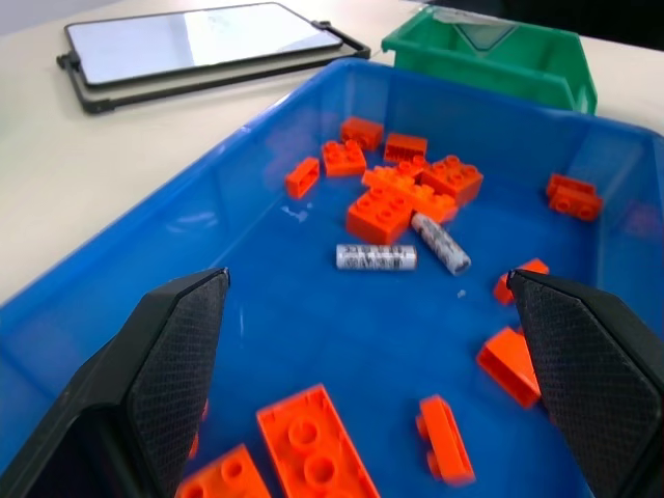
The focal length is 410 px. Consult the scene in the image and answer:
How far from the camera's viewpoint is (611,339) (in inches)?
2.56

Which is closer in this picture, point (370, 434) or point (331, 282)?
point (370, 434)

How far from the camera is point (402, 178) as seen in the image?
269 mm

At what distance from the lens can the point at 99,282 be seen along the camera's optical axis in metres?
0.166

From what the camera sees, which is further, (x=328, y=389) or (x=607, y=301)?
(x=328, y=389)

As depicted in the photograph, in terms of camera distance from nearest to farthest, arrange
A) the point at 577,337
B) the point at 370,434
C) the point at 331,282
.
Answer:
the point at 577,337
the point at 370,434
the point at 331,282

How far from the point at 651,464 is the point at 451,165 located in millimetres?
253

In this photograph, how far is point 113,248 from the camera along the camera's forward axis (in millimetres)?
168

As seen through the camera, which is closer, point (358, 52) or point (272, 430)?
point (272, 430)

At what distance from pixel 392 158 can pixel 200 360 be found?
0.864 ft

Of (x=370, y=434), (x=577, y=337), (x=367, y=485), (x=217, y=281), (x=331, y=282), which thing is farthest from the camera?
(x=331, y=282)

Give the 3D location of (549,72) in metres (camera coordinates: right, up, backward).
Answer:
(0.204, 0.167, -0.370)

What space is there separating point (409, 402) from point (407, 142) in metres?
0.203

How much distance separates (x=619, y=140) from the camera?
0.879ft

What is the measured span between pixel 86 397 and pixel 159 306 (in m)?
0.021

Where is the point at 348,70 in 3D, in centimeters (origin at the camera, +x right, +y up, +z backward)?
(1.5, 14.3, -31.6)

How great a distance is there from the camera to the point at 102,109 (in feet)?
1.141

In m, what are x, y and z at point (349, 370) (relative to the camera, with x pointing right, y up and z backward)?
(0.010, -0.057, -0.193)

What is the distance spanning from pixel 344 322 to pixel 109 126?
0.901 ft

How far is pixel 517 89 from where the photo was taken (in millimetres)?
289

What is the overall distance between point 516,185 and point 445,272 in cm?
11.7

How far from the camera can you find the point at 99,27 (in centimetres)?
48.3

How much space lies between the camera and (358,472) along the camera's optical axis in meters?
0.151
